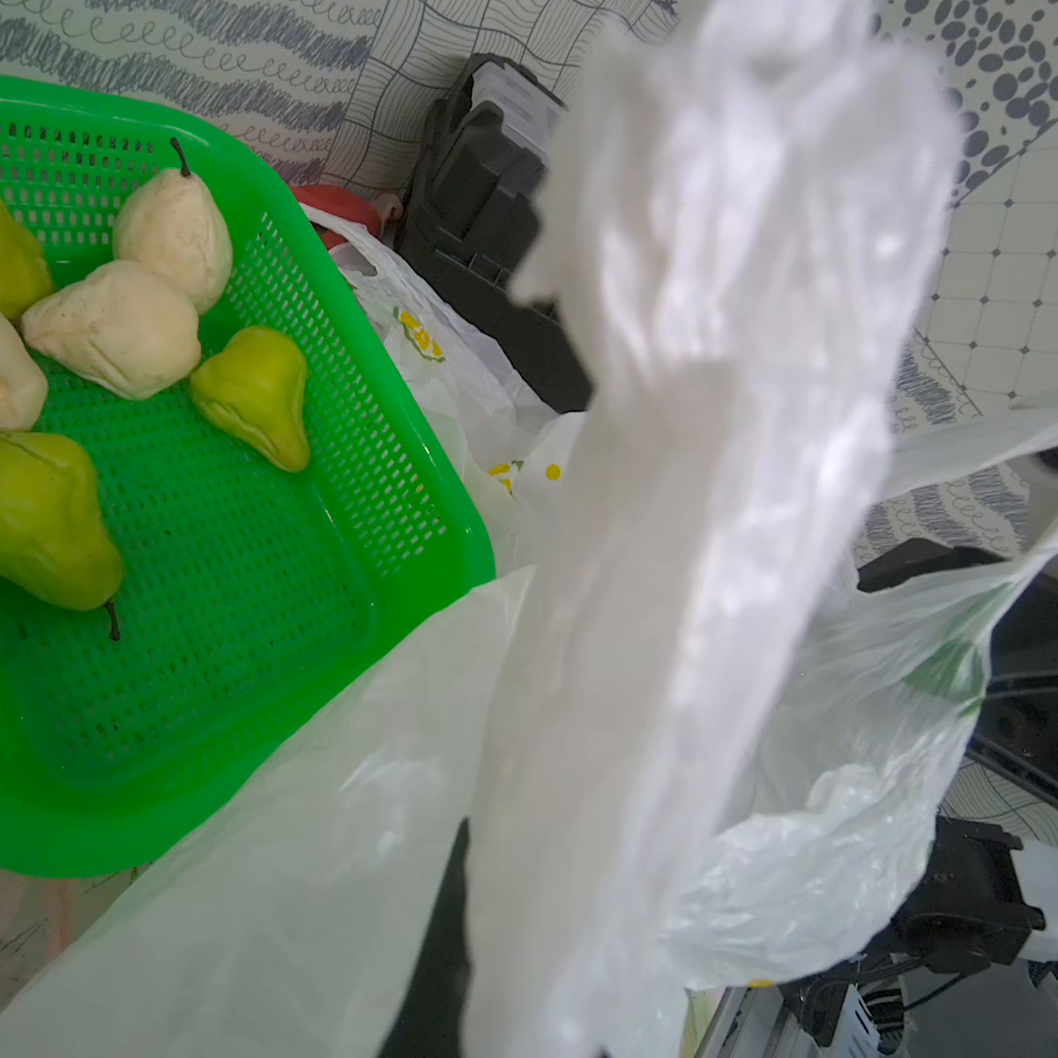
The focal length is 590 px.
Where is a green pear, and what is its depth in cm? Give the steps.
Location: (249, 383)
Opposite edges: (238, 436), (297, 347)
Apparent size = sqrt((297 - 238)**2 + (436 - 347)**2) = 107 px
True size ~ 6.5 cm
Depth = focal length * true size / apparent size = 590 * 6.5 / 107 = 35.8 cm
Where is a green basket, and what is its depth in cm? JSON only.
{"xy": [72, 747], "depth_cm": 28.2}
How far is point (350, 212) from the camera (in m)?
0.570
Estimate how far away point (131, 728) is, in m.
0.299
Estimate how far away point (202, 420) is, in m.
0.393
